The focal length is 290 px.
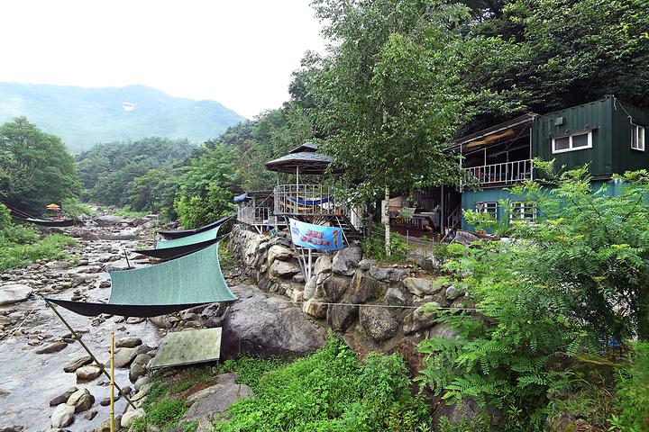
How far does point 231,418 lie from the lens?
4.51 m

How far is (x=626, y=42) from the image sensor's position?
30.1ft

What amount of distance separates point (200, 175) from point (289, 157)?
16.3 metres

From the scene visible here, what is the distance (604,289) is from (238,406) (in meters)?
4.96

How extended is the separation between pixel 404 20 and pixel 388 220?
4.22 metres

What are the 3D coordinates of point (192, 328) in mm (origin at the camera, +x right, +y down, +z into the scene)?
(-4194, 3564, 9227)

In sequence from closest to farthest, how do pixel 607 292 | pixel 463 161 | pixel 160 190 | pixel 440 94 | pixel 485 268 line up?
pixel 607 292, pixel 485 268, pixel 440 94, pixel 463 161, pixel 160 190

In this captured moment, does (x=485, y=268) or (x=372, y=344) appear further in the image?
(x=372, y=344)

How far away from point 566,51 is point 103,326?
62.0 ft

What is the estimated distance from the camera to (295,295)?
25.1 feet

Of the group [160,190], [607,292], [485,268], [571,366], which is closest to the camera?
[607,292]

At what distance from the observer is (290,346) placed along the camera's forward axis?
618 cm

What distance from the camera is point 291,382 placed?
5.06m

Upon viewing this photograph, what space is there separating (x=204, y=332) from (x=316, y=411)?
4.52m

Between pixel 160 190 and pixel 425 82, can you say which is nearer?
pixel 425 82

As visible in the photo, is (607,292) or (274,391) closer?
(607,292)

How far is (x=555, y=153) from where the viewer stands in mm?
9344

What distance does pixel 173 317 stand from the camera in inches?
399

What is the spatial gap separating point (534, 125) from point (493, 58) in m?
2.87

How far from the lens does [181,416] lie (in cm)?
487

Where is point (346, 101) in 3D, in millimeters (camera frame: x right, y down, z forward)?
(476, -2479, 6266)

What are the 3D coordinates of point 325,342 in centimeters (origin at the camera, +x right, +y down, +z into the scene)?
(3, 264, 605)

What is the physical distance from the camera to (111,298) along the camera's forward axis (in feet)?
23.3
